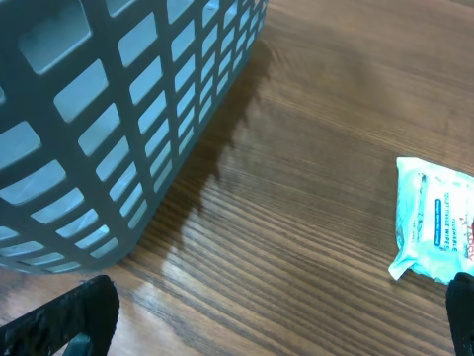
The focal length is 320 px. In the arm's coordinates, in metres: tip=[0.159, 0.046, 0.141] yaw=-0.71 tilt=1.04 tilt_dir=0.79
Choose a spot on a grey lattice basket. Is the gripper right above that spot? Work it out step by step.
Grey lattice basket: pixel (102, 74)
Spot straight below the gripper: (254, 347)
Offset right in the picture ≈ -0.073 m
Offset up in the picture ≈ 0.079 m
Picture right, in the arm's axes = (cos(yaw), sin(yaw)) = (cos(-0.71), sin(-0.71)) = (0.758, -0.652)
Picture up, in the arm's axes = (-sin(yaw), cos(yaw)) = (0.652, 0.758)
Move = offset right × picture right + offset up × picture up = -0.073 × (0.758, -0.652) + 0.079 × (0.652, 0.758) = (-0.004, 0.107) m
New position = tip + move = (0.159, 0.046) + (-0.004, 0.107) = (0.155, 0.153) m
Length of the move = √((-0.004)² + 0.107²) = 0.107 m
Lined up (within 0.02 m)? 0.107 ≥ 0.02, so no
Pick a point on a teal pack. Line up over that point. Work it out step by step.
Teal pack: pixel (439, 193)
Spot straight below the gripper: (254, 347)
Offset right in the picture ≈ 0.152 m
Offset up in the picture ≈ 0.118 m
Picture right, in the arm's axes = (cos(yaw), sin(yaw)) = (cos(-0.71), sin(-0.71)) = (0.758, -0.652)
Picture up, in the arm's axes = (-sin(yaw), cos(yaw)) = (0.652, 0.758)
Move = offset right × picture right + offset up × picture up = 0.152 × (0.758, -0.652) + 0.118 × (0.652, 0.758) = (0.192, -0.010) m
New position = tip + move = (0.159, 0.046) + (0.192, -0.010) = (0.351, 0.036) m
Length of the move = √(0.192² + (-0.010)²) = 0.192 m
Lined up before moving (within 0.02 m)? 0.192 ≥ 0.02, so no
